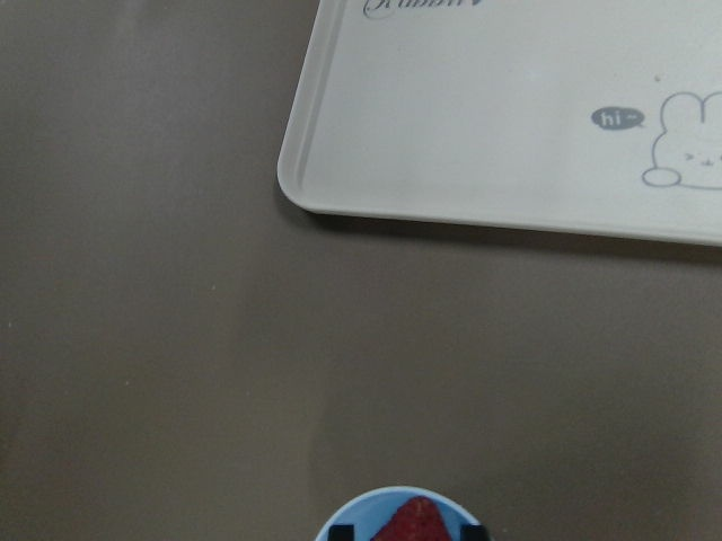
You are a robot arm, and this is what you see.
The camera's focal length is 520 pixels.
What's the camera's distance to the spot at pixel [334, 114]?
Roughly 14.0 inches
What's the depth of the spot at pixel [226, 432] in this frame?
Roughly 11.9 inches
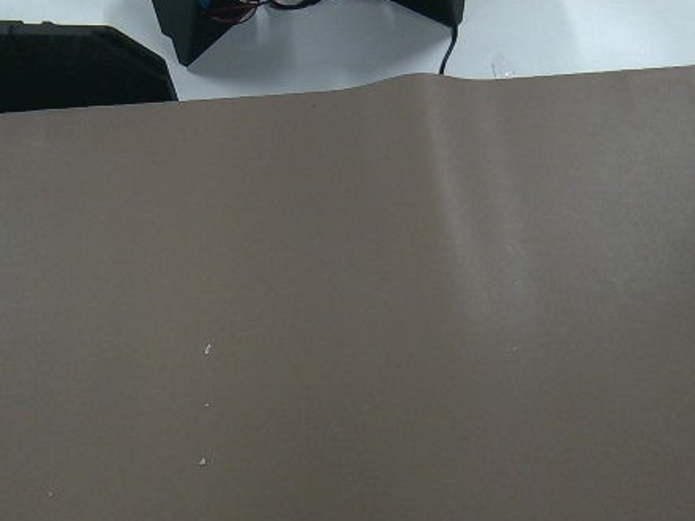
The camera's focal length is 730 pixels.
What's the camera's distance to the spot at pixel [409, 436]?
Roughly 17.0 inches
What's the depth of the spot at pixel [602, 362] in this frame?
Roughly 17.7 inches
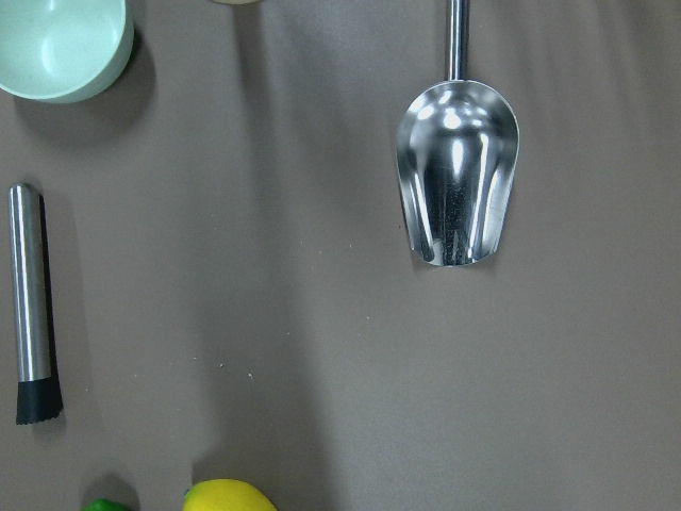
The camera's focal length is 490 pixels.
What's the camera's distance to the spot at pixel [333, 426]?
Roughly 16.5 inches
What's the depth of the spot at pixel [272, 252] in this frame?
Roughly 17.0 inches
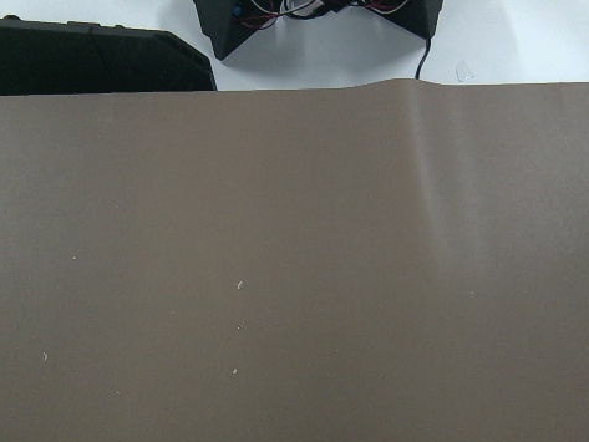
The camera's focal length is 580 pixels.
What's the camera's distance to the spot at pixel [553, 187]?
Roughly 20.0 inches
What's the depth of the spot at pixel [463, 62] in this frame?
Roughly 27.8 inches
